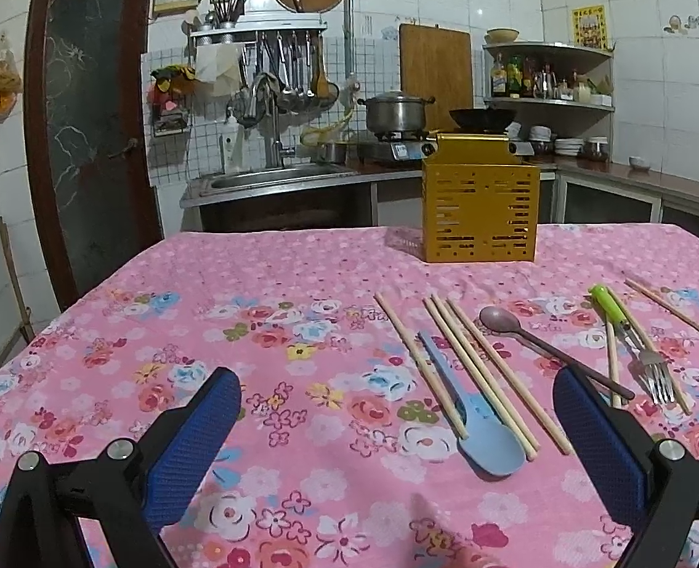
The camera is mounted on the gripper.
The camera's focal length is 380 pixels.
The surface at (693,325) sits 27 centimetres from the camera.
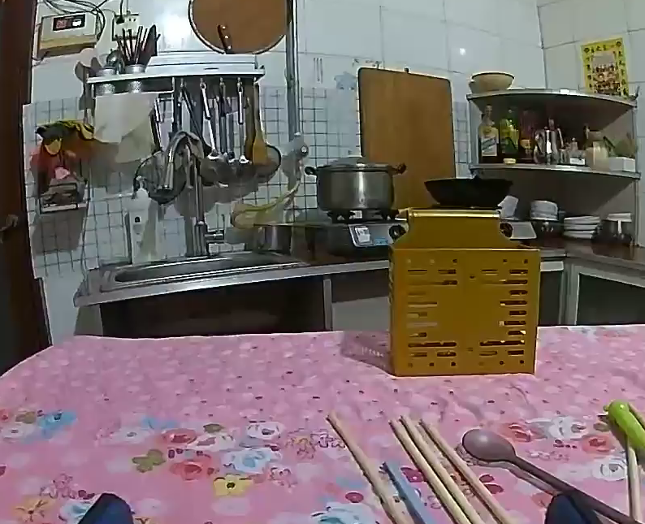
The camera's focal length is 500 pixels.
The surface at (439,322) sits 49 centimetres from the camera.
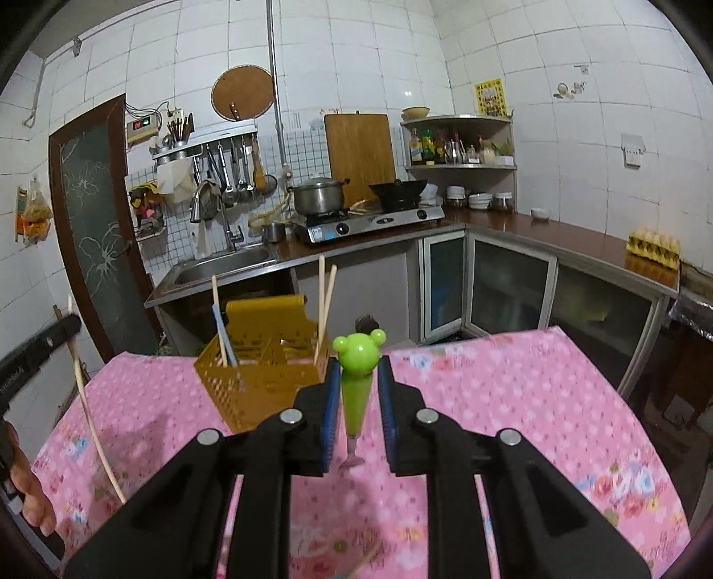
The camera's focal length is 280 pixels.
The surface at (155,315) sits 136 centimetres from the camera.
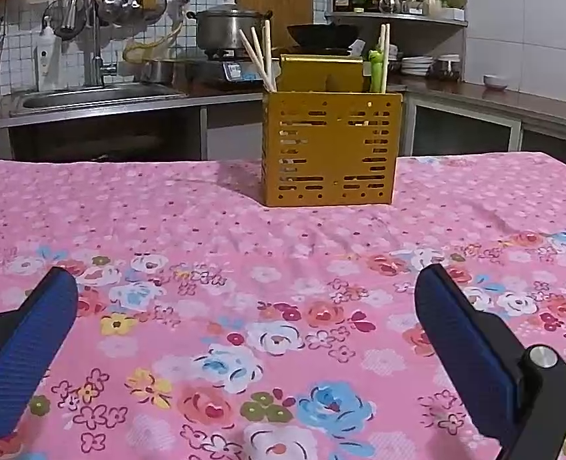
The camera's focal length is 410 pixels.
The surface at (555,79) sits 151 centimetres from the camera.
